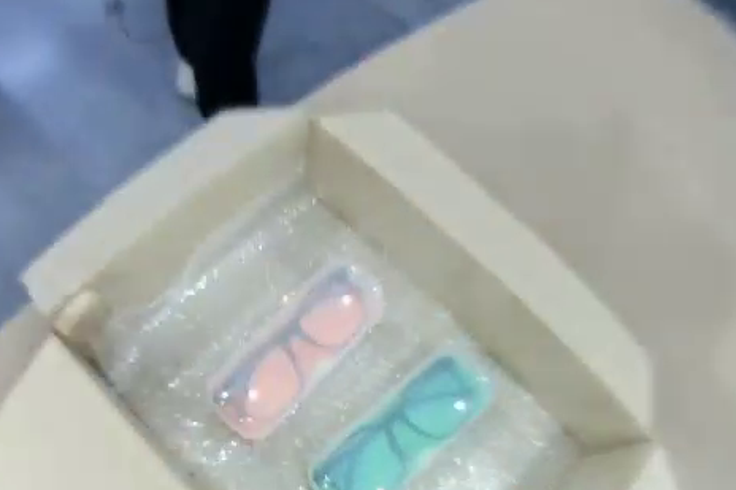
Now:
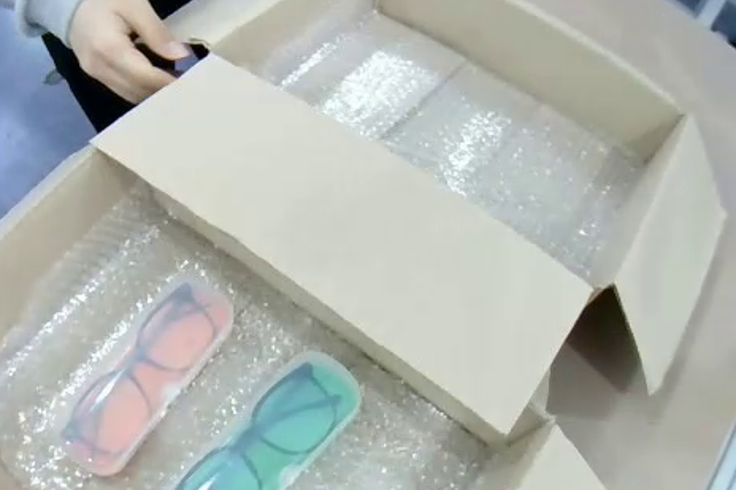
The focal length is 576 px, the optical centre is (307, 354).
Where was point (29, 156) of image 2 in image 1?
[81, 85]
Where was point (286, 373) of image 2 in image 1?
[429, 362]
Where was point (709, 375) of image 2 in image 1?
out of view
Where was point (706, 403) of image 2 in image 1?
out of view
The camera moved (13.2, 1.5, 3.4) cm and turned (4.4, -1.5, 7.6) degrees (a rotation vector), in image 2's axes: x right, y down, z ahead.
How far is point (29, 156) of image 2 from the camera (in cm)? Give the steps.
In image 1: (81, 85)
Lens distortion: too large to triangulate
Estimated depth ≈ 161.8 cm
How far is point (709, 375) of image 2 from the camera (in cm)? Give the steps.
In image 1: out of view, so can't triangulate
Estimated depth ≈ 43.8 cm
